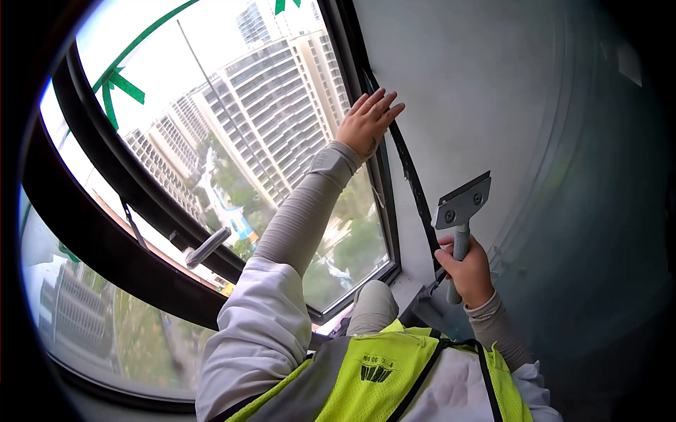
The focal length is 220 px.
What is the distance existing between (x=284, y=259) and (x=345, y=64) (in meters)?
0.408

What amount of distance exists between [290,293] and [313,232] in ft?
0.324

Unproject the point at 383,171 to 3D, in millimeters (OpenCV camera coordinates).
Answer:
(92, -148, 622)

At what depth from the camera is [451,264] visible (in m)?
0.284

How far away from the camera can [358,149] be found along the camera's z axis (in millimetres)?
341

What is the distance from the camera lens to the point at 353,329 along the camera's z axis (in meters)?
0.587

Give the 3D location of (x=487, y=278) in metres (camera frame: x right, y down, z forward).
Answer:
(0.194, 0.082, 0.261)

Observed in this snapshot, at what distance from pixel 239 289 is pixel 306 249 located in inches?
4.53

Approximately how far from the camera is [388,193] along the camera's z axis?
694 mm

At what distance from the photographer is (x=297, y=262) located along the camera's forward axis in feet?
0.972

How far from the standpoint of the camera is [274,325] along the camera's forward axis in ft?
0.630

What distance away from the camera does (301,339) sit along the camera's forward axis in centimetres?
22.9

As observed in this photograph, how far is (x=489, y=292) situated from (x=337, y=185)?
28.3cm

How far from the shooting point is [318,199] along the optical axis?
313 millimetres

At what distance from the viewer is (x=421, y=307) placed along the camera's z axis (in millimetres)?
1209

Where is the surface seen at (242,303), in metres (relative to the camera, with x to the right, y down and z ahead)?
(-0.121, 0.090, 0.206)
